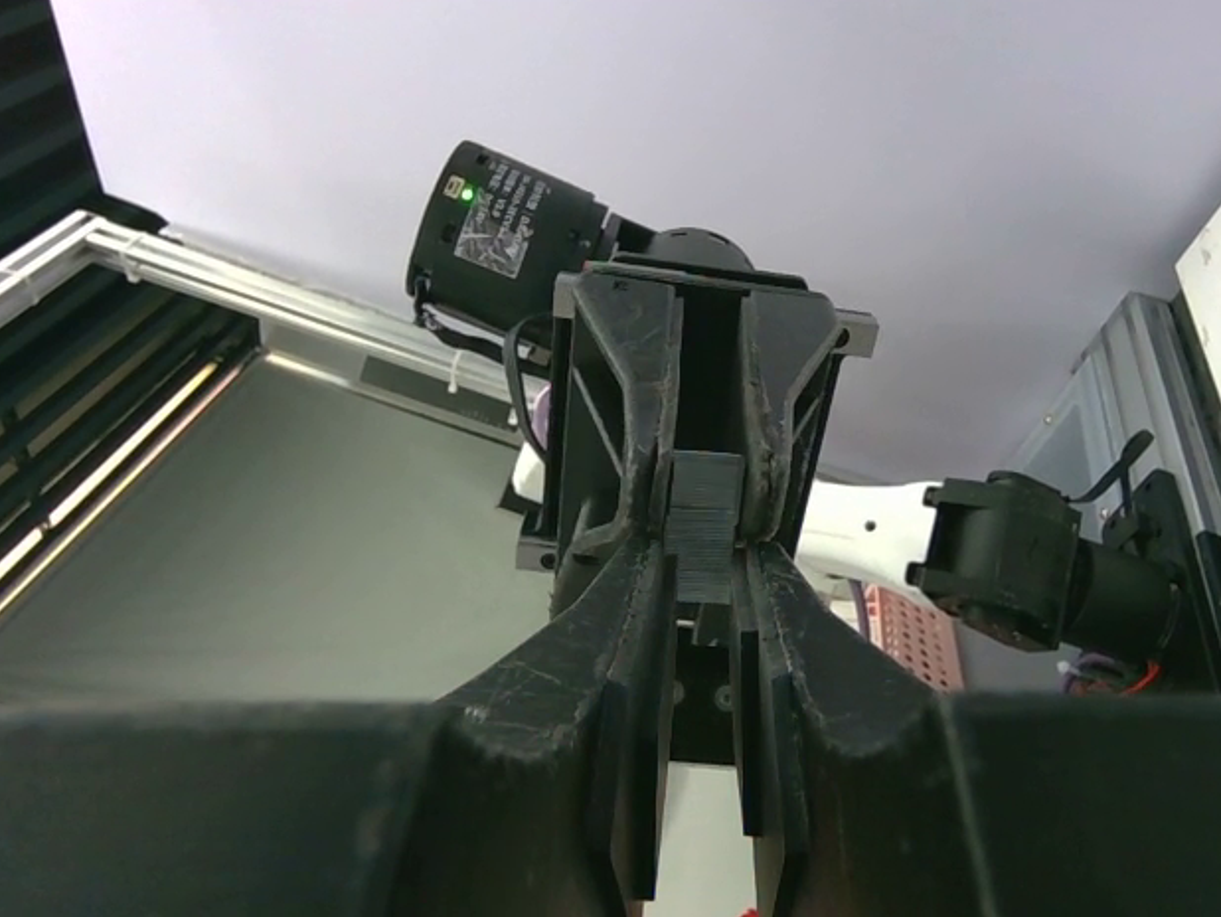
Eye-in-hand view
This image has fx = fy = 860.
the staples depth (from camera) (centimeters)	14
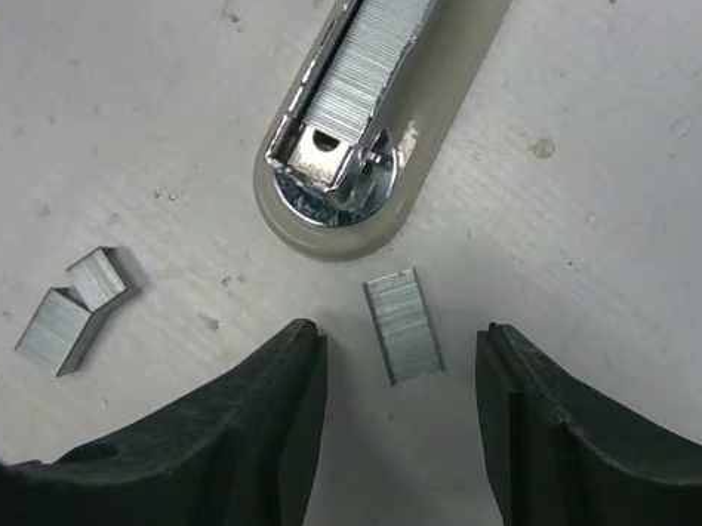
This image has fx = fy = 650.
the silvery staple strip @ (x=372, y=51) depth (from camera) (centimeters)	13
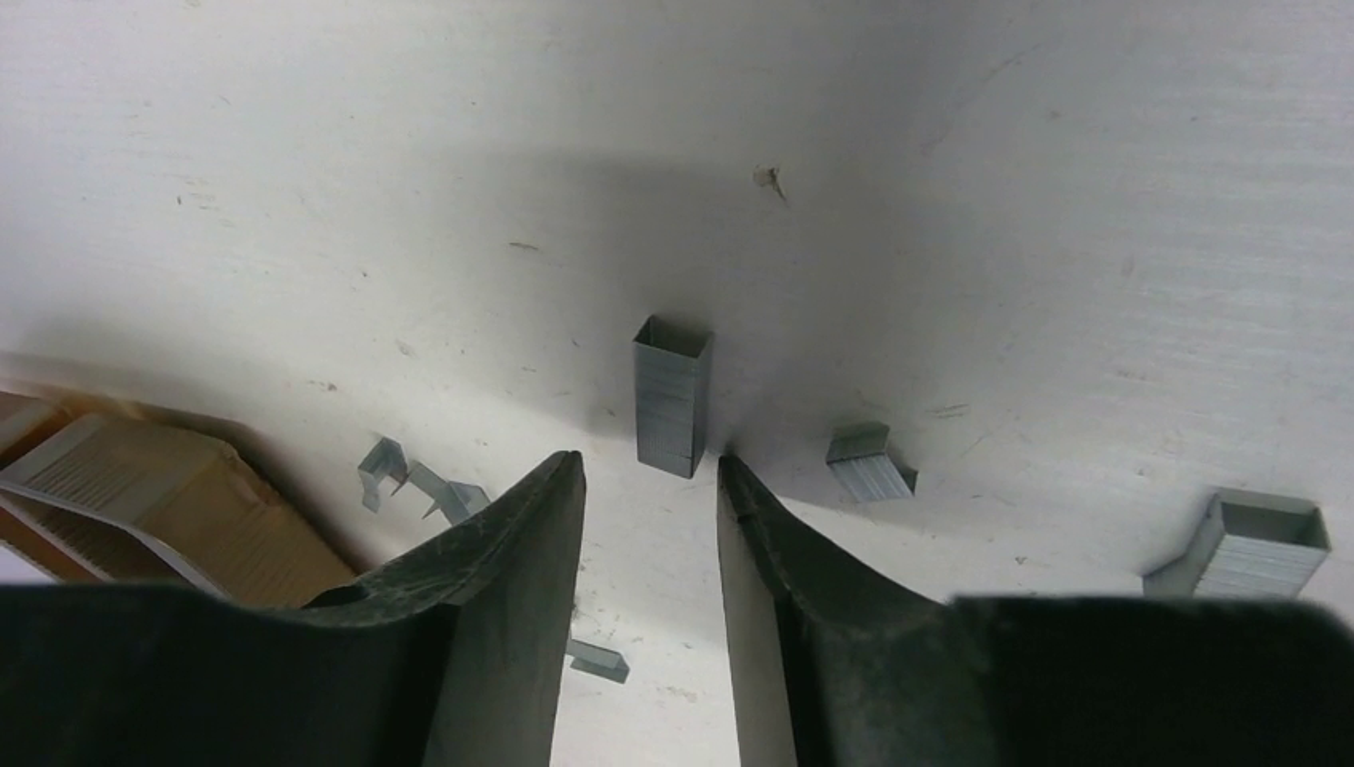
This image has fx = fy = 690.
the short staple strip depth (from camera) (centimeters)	13
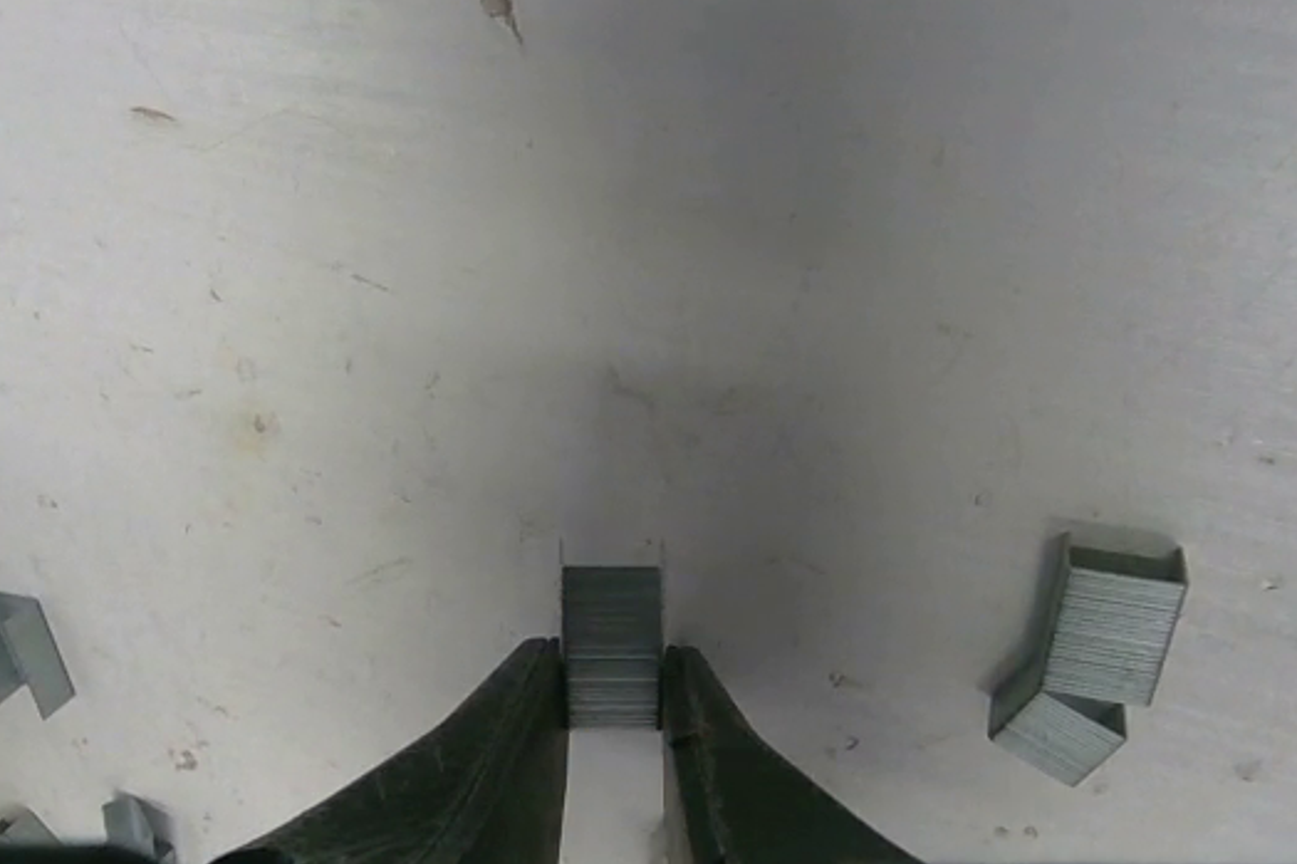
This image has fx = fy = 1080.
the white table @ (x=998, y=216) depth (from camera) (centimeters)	11
